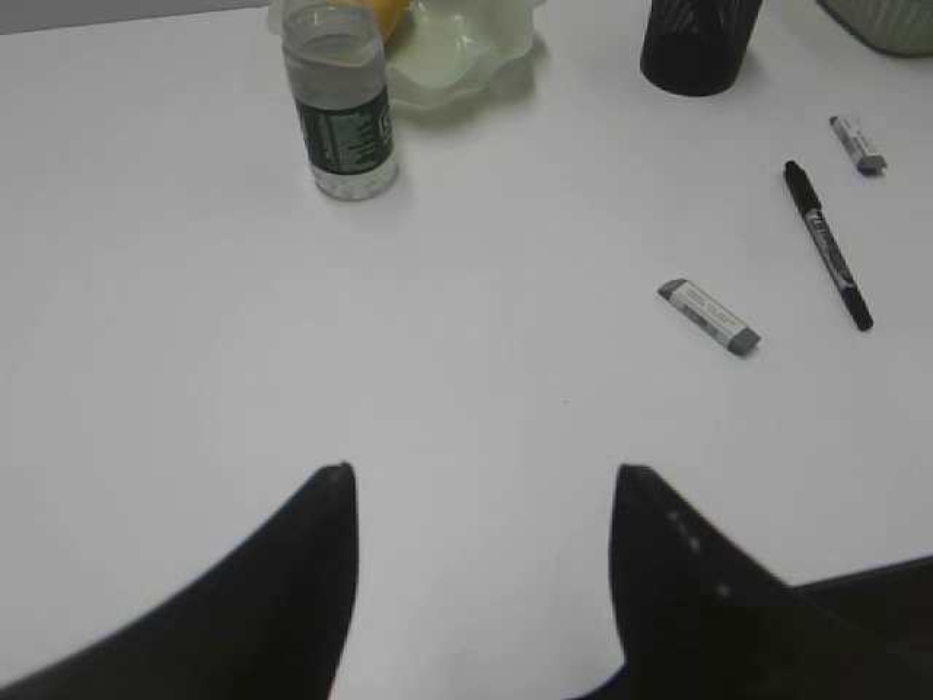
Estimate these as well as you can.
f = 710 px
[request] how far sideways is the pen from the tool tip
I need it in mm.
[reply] Right: 226 mm
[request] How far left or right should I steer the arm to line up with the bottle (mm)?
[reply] Left: 82 mm
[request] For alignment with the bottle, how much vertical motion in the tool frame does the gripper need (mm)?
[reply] Up: 38 mm
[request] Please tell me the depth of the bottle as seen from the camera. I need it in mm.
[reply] 433 mm
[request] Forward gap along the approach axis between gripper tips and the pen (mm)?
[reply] 349 mm
